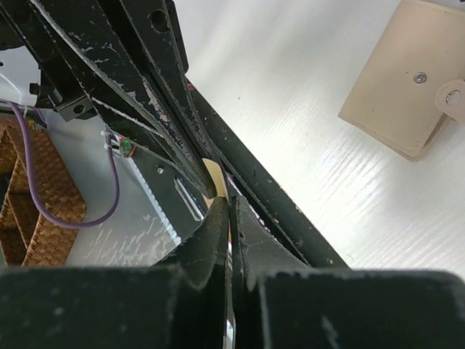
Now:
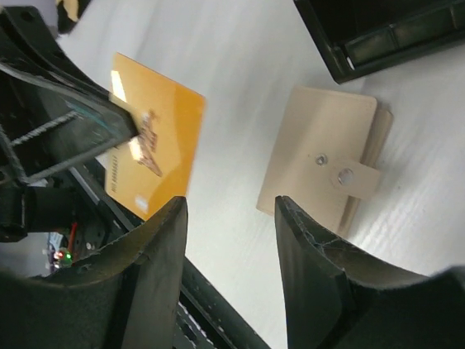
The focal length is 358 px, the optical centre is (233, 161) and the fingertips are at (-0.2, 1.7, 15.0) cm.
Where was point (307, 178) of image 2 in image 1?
[400, 94]
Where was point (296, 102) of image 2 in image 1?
[403, 15]
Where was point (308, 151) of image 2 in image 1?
[407, 68]
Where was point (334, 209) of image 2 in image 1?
[424, 126]
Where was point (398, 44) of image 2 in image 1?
out of view
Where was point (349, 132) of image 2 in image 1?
[458, 54]
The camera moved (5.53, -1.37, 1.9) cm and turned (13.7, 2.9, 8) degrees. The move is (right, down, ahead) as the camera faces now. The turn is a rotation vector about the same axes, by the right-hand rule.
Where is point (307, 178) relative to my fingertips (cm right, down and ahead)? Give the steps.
Match in image 1: (400, 94)
Lens distortion: small
Without the rotation = (400, 94) rotated by (-13.7, -2.9, -8) degrees = (370, 160)
Parallax in x = 370 - 307 = 63 px
Pixels from centre = 370 - 233 = 137 px
Depth = (focal length * move right - pixels from centre * move ahead) / parallax = (358 * 5.53 - 137 * 1.9) / 63 = (1979.74 - 260.3) / 63 = 1719.44 / 63 = 27.3 cm
Right of the camera = (x - centre x) * depth / focal length = (307 - 233) * 27.3 / 358 = 5.6 cm
Down from the camera = (y - centre y) * depth / focal length = (178 - 161) * 27.3 / 358 = 1.3 cm
From the fingertips = (right, down, depth) - fingertips = (5.6, 1.3, 27.3) - (-0.2, 1.7, 15.0) = (5.8, -0.4, 12.3) cm
Would closing now pinch that exact spot? no
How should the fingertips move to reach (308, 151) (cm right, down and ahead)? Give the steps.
Match in image 1: (407, 68)
Lens distortion: small
Without the rotation = (407, 68) rotated by (-13.7, -2.9, -8) degrees = (371, 136)
Parallax in x = 371 - 308 = 63 px
Pixels from centre = 371 - 233 = 138 px
Depth = (focal length * move right - pixels from centre * move ahead) / parallax = (358 * 5.53 - 138 * 1.9) / 63 = (1979.74 - 262.2) / 63 = 1717.54 / 63 = 27.3 cm
Right of the camera = (x - centre x) * depth / focal length = (308 - 233) * 27.3 / 358 = 5.7 cm
Down from the camera = (y - centre y) * depth / focal length = (151 - 161) * 27.3 / 358 = -0.8 cm
From the fingertips = (right, down, depth) - fingertips = (5.7, -0.8, 27.3) - (-0.2, 1.7, 15.0) = (5.9, -2.5, 12.3) cm
Would closing now pinch that exact spot? no
